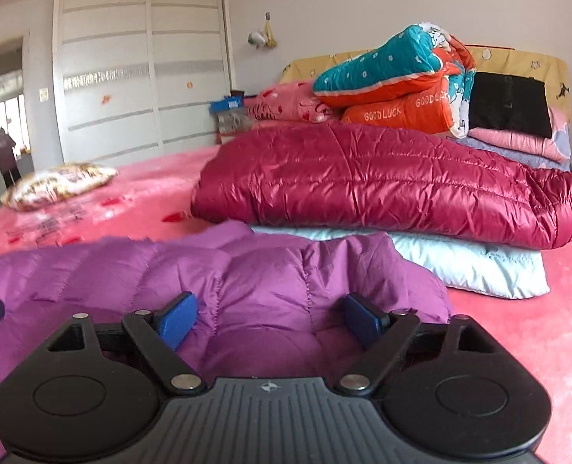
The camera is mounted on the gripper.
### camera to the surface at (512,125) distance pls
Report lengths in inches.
32.3

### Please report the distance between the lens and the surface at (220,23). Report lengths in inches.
84.9

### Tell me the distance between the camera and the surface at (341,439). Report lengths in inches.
1.6

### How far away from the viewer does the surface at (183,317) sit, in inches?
4.5

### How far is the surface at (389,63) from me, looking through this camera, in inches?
36.2

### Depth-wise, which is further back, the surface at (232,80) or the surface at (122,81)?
surface at (232,80)

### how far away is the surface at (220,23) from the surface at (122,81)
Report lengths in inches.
43.8

